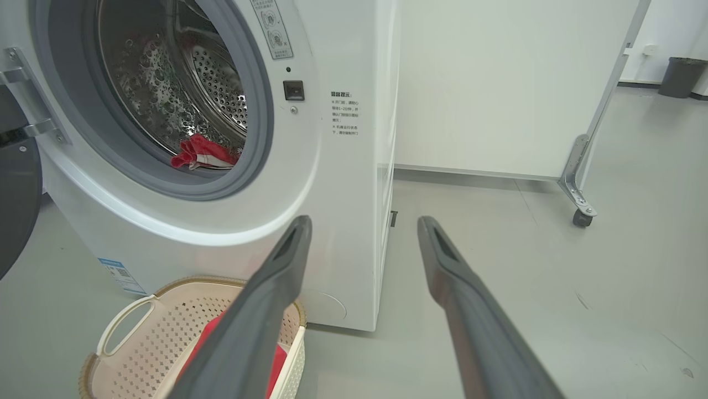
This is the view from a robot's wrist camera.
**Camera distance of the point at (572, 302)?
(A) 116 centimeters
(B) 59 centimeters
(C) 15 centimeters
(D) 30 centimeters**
(B) 59 centimeters

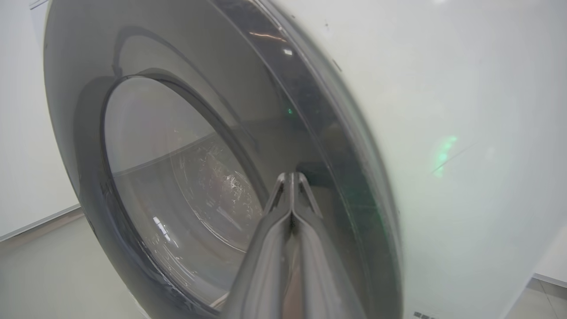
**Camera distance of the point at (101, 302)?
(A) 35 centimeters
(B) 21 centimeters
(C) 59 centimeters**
(C) 59 centimeters

